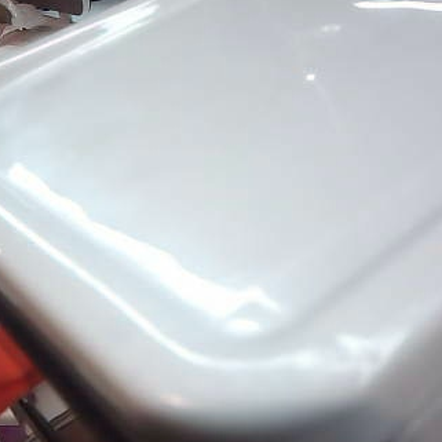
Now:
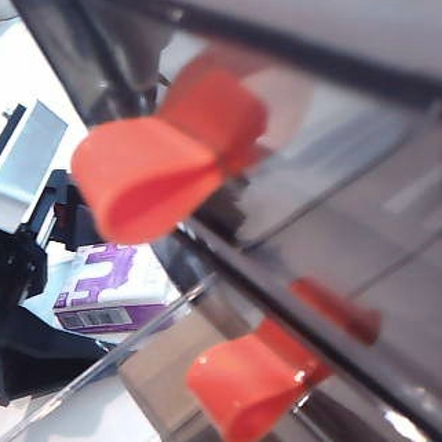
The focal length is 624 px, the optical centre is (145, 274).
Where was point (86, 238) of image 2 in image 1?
out of view
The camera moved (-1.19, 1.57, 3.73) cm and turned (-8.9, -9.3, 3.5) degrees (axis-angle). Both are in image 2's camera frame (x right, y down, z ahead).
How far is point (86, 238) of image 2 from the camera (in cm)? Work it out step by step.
In image 1: out of view, so can't triangulate
Depth ≈ 40.0 cm
